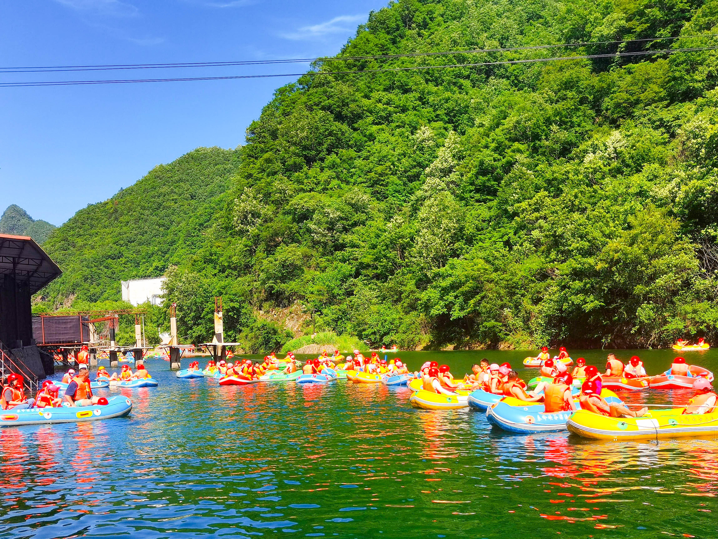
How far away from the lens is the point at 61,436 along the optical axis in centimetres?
2040

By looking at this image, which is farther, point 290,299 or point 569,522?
point 290,299

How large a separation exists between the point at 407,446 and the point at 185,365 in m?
51.8

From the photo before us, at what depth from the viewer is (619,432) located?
1654cm

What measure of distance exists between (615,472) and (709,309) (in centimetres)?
3389

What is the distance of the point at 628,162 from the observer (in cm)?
5779

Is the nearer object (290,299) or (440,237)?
(440,237)

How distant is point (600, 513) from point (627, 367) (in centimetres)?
1858

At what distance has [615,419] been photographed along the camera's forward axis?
1673 centimetres

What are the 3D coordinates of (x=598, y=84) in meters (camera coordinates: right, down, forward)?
(26.31, -20.35, 74.92)

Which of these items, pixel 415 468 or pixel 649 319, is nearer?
pixel 415 468

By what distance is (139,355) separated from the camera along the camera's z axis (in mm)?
64773

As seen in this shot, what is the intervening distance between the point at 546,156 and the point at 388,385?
143 feet

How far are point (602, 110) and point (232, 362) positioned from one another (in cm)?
4771

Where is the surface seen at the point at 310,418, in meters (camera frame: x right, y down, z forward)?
(-1.63, 4.99, 22.72)

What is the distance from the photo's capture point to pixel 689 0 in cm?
7635

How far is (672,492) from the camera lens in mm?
11778

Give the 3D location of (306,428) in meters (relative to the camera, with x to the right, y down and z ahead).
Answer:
(-1.58, 4.80, 20.47)

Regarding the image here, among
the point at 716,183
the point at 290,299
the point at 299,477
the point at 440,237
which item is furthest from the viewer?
the point at 290,299

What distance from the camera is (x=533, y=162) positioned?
67569mm

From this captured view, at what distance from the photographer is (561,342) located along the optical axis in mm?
51890

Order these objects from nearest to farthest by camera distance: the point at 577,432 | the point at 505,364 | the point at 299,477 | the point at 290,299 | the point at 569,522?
the point at 569,522 → the point at 299,477 → the point at 577,432 → the point at 505,364 → the point at 290,299

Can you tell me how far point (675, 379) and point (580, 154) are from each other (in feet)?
141
